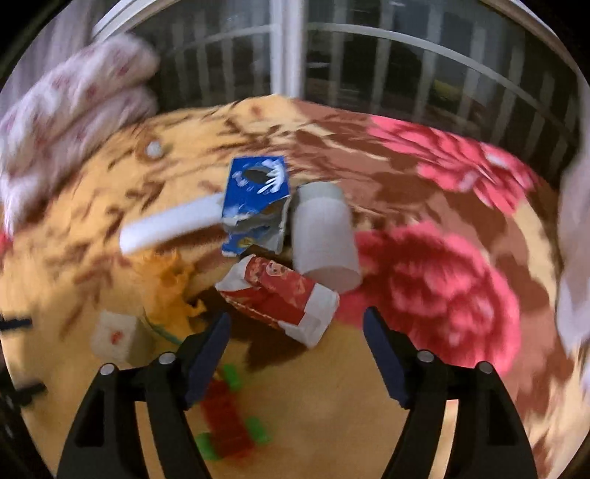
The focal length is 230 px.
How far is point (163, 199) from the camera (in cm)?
23.4
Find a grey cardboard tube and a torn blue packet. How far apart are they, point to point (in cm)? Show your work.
Grey cardboard tube: at (324, 240), depth ≈ 14.6 cm
Torn blue packet: at (253, 203), depth ≈ 14.8 cm
Gap across the image ≈ 5.3 cm
Depth gap = 14.8 - 14.6 = 0.2 cm
Distance = sqrt(gap across the image^2 + depth gap^2) = sqrt(5.3^2 + 0.2^2) = 5.3 cm
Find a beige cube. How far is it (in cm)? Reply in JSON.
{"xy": [114, 335], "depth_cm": 11.0}
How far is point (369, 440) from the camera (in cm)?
10.3
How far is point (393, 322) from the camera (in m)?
0.154
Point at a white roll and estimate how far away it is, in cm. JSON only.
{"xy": [170, 223], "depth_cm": 18.7}
